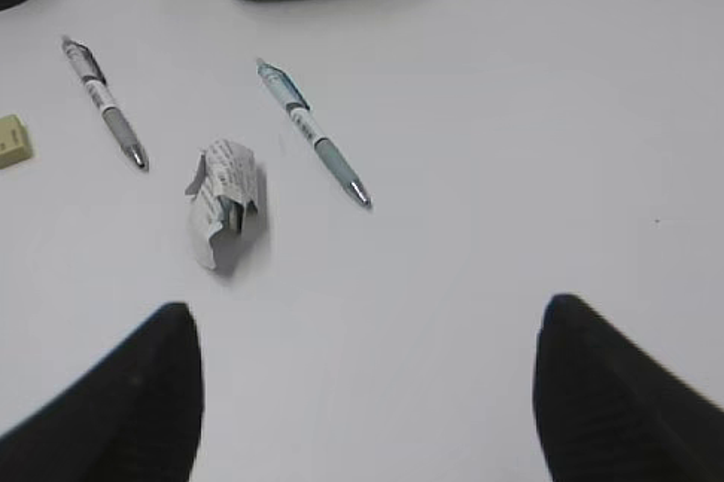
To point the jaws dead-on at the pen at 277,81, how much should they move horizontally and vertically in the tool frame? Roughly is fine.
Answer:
left by 2 inches, then down by 2 inches
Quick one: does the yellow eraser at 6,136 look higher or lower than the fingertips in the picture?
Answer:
higher
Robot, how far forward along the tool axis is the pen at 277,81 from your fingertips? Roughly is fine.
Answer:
15 inches
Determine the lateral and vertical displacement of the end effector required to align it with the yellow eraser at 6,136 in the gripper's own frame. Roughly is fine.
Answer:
left by 9 inches, then down by 3 inches
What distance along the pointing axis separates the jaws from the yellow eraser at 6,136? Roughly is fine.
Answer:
13 inches
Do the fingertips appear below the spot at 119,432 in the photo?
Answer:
no
